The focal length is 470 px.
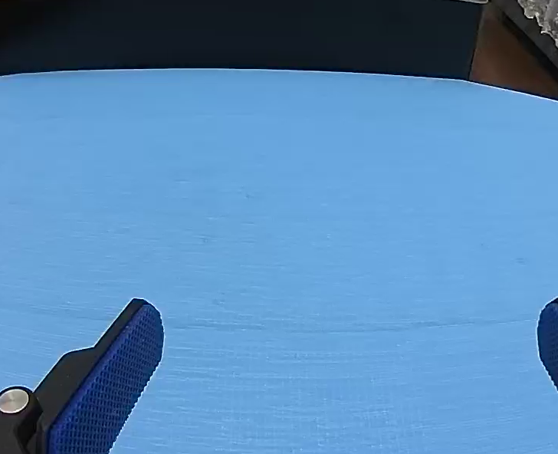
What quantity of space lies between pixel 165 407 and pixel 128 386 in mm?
129

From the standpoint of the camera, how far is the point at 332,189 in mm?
328

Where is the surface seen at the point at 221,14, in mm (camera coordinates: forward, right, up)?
(422, -60, 202)

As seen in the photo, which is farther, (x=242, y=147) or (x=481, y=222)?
(x=242, y=147)

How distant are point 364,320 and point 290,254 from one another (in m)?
0.064

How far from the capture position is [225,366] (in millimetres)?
230

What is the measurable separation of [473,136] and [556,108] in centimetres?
13.9

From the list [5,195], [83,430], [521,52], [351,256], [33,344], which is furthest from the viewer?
[521,52]

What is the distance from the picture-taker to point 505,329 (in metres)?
0.239

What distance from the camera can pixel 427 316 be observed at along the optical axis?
0.818ft

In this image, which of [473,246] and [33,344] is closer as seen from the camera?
[33,344]

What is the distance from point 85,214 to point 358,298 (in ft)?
0.627

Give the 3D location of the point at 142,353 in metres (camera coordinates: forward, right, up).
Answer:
(0.105, -0.032, -0.030)

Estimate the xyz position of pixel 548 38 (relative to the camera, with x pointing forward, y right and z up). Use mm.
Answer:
(1128, 774, 538)

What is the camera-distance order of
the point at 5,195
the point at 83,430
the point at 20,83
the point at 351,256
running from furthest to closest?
1. the point at 20,83
2. the point at 5,195
3. the point at 351,256
4. the point at 83,430

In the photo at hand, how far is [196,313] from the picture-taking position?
254 millimetres

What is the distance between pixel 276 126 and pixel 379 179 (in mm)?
102

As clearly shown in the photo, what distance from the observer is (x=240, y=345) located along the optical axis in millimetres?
239

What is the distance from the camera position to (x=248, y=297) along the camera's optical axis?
0.262m

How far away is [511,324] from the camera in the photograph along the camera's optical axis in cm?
24.1

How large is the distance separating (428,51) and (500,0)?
4.687ft

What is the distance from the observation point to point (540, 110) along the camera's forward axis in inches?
16.55
